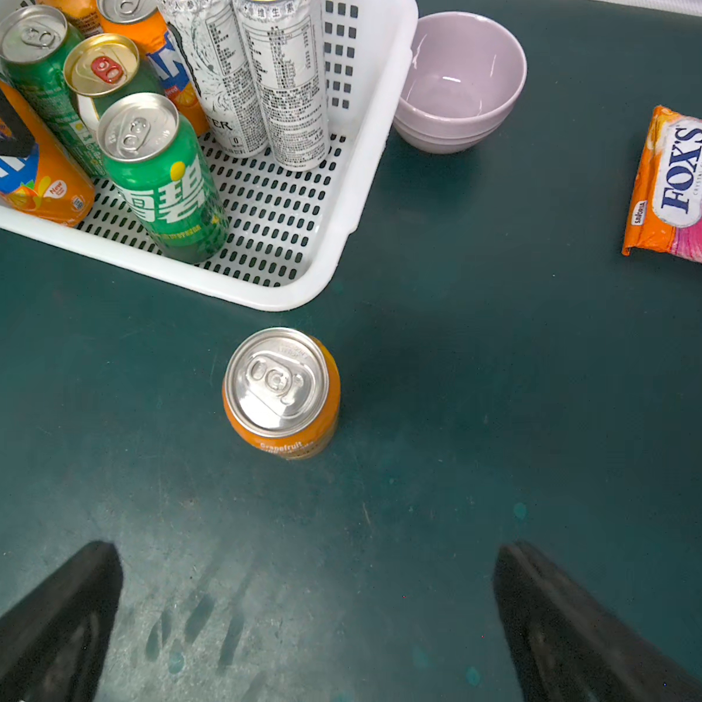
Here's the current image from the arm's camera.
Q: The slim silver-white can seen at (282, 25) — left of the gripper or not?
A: Yes.
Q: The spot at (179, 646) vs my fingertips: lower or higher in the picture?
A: Lower.
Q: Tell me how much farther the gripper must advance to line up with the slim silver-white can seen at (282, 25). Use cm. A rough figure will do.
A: 25 cm.
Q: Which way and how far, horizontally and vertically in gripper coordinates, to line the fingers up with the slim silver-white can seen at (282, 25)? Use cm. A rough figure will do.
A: 1 cm left, then 14 cm up.
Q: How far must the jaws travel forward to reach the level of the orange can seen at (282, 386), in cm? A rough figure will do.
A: 11 cm.
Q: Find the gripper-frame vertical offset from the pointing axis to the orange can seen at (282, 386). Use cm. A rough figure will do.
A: 2 cm down.
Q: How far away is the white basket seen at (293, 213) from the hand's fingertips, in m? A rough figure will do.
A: 0.32 m.
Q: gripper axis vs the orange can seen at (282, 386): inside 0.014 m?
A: No.
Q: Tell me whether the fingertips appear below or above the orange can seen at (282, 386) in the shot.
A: Below.
